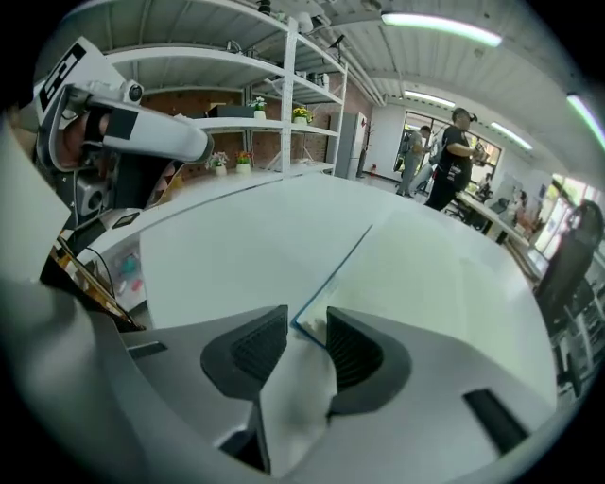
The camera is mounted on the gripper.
Depth of the notebook at pixel (425, 275) from the viewer?
(A) 15.2 centimeters
(B) 26.6 centimeters
(C) 8.7 centimeters
=> (A) 15.2 centimeters
Which is closer to the camera if you compare the spot at (427, 286) and the spot at (190, 251)?
(A) the spot at (190, 251)
(B) the spot at (427, 286)
=> (B) the spot at (427, 286)
Between the spot at (386, 195) and the spot at (312, 326), which is nearer the lens?
(A) the spot at (386, 195)
(B) the spot at (312, 326)
=> (B) the spot at (312, 326)
Tell me if the spot at (217, 156) is nearer to the camera than 80 centimeters.
(A) No
(B) Yes
=> (A) No
how far away is the spot at (292, 169) from the camera in this shot
(A) 36.2 centimeters
(B) 259.5 centimeters
(C) 69.8 centimeters
(D) 134.6 centimeters
=> (D) 134.6 centimeters
distance camera the spot at (320, 112)
(A) 98.4 centimeters
(B) 202.3 centimeters
=> (B) 202.3 centimeters
